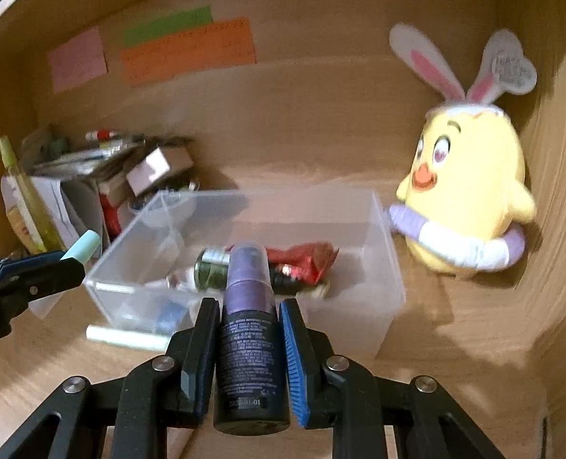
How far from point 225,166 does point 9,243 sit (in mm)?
444

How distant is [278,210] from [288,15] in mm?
242

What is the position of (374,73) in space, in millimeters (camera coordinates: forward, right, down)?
(309, 117, -188)

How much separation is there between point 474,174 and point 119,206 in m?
0.431

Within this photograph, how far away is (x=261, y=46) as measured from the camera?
12.36 inches

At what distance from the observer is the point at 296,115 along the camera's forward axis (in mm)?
360

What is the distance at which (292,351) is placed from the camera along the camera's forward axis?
3.47 inches

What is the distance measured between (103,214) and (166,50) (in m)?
0.254

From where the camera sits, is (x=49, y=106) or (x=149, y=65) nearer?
(x=149, y=65)

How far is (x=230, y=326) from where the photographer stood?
0.100 m

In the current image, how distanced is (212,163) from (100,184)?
0.166 metres

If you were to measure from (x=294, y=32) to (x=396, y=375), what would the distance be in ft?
1.227

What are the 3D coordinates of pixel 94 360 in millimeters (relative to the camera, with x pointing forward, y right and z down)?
(224, -182, 130)

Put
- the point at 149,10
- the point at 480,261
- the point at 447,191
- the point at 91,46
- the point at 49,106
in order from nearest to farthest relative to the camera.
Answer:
the point at 480,261
the point at 447,191
the point at 149,10
the point at 91,46
the point at 49,106

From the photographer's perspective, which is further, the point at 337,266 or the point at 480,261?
the point at 337,266

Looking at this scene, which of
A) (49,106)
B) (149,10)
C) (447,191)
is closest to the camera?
(447,191)

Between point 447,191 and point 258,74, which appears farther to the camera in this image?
point 258,74

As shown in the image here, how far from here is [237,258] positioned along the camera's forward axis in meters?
0.137

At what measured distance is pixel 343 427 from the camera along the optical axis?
5.3cm

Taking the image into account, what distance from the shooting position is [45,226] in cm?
34.2

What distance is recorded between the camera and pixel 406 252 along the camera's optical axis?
331mm

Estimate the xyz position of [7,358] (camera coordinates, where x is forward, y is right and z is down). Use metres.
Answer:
(0.204, -0.320, 0.155)

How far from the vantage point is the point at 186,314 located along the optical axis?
21.6 cm
